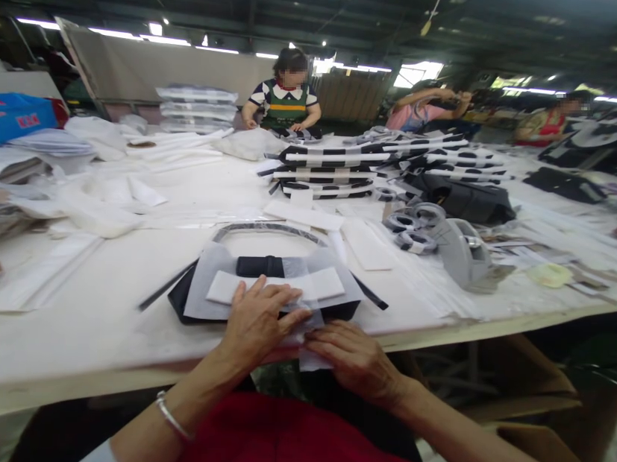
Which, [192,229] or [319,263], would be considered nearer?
[319,263]

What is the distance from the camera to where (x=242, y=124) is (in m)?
1.366

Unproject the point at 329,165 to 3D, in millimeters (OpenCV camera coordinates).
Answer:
(62, -263, 682)

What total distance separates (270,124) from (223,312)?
64.15 inches

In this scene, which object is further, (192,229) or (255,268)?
(192,229)

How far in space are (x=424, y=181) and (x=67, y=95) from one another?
19.014ft

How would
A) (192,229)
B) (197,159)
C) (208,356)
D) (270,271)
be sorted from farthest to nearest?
1. (197,159)
2. (192,229)
3. (270,271)
4. (208,356)

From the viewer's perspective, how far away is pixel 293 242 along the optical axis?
0.538 metres

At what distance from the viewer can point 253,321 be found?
304 mm

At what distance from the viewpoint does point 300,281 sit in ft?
1.366

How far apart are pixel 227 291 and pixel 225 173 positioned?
649 millimetres

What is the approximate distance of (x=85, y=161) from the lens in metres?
0.678

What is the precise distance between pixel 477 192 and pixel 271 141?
831 mm

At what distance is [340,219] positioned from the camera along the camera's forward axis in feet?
2.127

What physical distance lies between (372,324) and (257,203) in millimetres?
501

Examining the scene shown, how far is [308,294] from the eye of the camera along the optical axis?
390mm

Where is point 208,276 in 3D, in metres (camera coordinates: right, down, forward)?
(-0.170, 0.101, 0.383)

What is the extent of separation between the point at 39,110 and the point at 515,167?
6.661 feet

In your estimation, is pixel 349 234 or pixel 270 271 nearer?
pixel 270 271

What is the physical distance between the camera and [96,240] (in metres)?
0.457

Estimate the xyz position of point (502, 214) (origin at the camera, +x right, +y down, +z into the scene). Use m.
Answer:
(0.556, -0.067, 0.723)

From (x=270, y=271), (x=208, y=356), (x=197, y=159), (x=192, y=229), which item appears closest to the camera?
(x=208, y=356)

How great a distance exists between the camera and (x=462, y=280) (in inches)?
21.14
